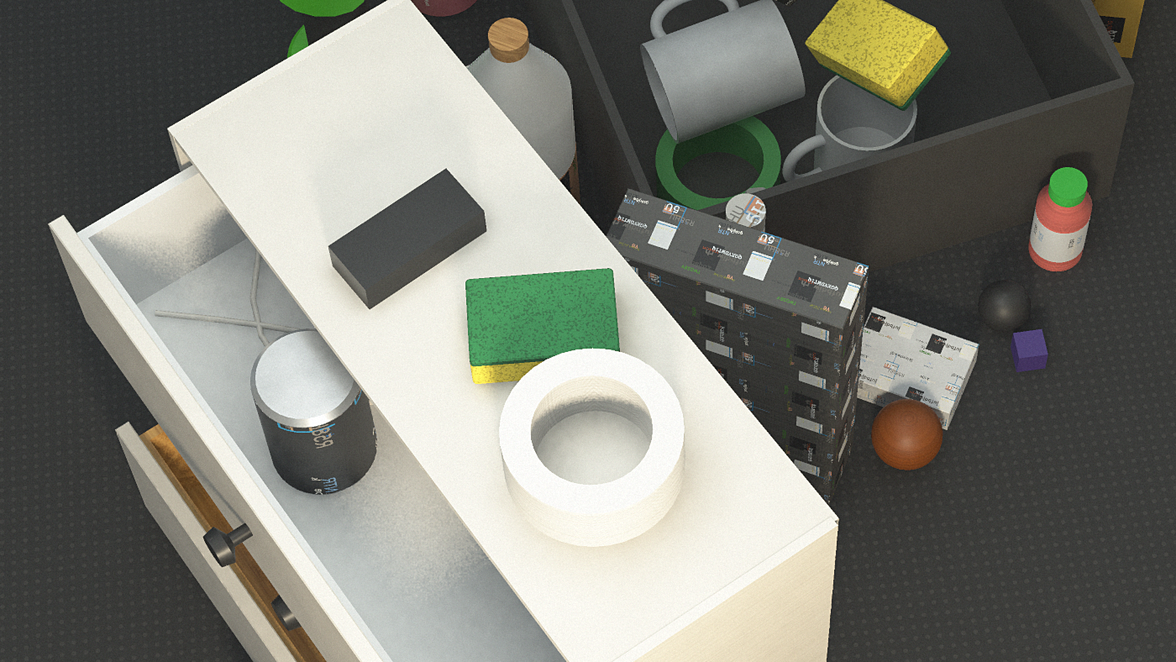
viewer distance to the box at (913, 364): 2.33 metres
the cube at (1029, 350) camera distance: 2.34 metres
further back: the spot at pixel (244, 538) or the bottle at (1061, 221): The bottle at (1061, 221)
